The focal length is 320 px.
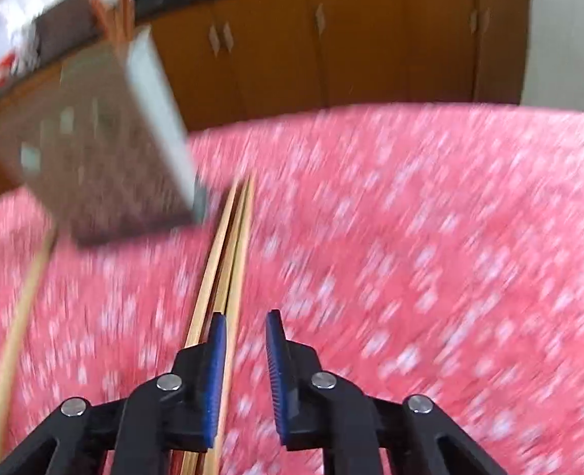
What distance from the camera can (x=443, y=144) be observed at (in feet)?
0.88

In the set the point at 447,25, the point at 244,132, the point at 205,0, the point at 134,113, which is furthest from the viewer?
the point at 447,25

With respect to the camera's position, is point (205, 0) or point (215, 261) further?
point (205, 0)

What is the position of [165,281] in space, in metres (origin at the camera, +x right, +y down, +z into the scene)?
(-0.085, 0.030, 0.200)

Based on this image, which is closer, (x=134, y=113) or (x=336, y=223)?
(x=134, y=113)

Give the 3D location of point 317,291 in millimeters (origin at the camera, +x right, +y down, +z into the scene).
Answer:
(15, 32, 184)

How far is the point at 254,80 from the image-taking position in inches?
49.60

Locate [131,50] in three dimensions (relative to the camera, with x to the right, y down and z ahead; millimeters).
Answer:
(-88, -110, 141)

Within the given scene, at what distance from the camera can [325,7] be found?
1.03 m

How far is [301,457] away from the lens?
0.401ft

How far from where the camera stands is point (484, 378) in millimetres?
132

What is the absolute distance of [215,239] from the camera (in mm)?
218

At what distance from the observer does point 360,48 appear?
3.836 ft

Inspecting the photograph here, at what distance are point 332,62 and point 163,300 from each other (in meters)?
1.33

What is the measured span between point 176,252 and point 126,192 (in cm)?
6.1

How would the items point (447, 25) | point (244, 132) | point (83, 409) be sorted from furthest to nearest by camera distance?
point (447, 25) > point (244, 132) > point (83, 409)

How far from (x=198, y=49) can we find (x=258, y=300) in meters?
1.29

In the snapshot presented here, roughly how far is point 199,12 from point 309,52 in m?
0.49

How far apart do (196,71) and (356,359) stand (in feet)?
4.49

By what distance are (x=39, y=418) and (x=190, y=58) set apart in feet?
4.47

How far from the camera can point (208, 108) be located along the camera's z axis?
1333 mm

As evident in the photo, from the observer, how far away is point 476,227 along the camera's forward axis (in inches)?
7.88

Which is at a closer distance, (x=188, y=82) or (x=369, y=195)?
(x=369, y=195)
